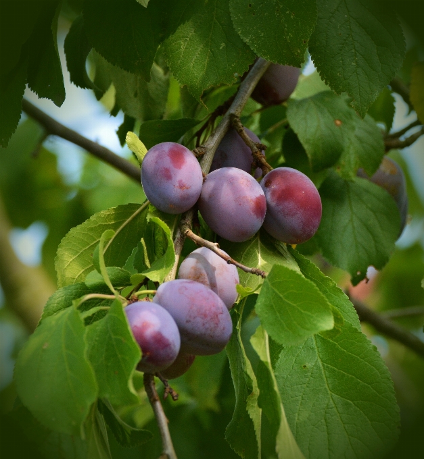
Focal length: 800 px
What's the camera's distance to the green leaf at pixel 244,397?
47.2cm.
What's the camera's distance to the plum at pixel 196,316?
41.8cm.
What's the camera's distance to the out-of-focus leaf at pixel 57,373?
39.4cm.
What's the camera's distance to the plum cluster at pixel 186,315?
41.8cm.
What's the camera's distance to the surface at 267,202?
49.9cm.
